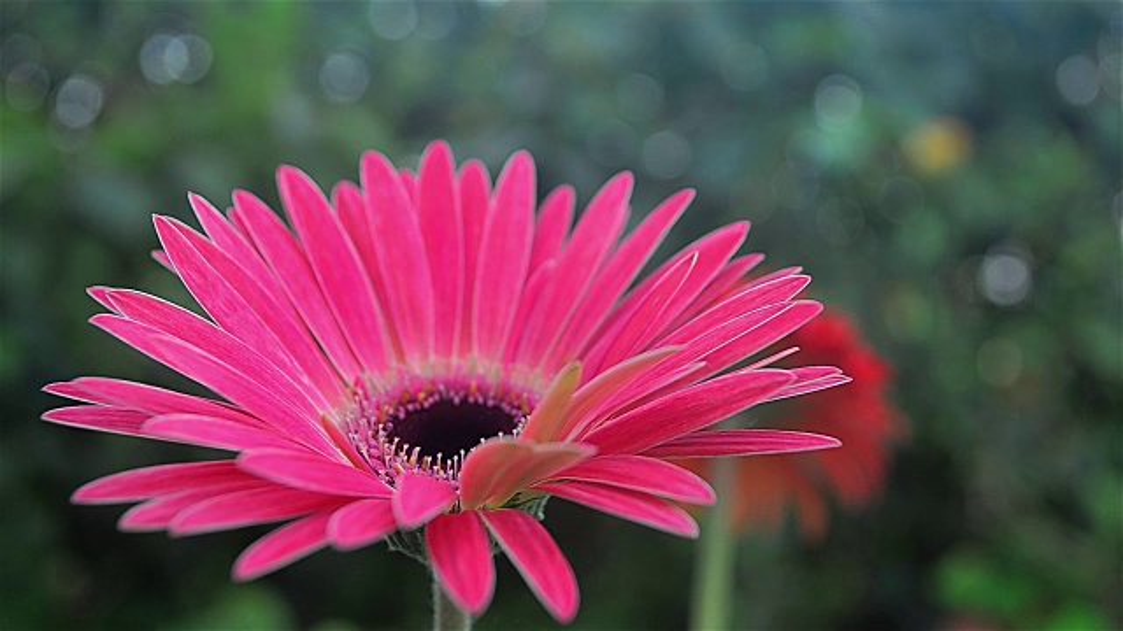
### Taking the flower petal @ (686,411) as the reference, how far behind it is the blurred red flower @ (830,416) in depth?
0.149 m

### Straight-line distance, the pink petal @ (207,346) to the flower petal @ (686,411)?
0.058 m

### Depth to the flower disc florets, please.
0.273 m

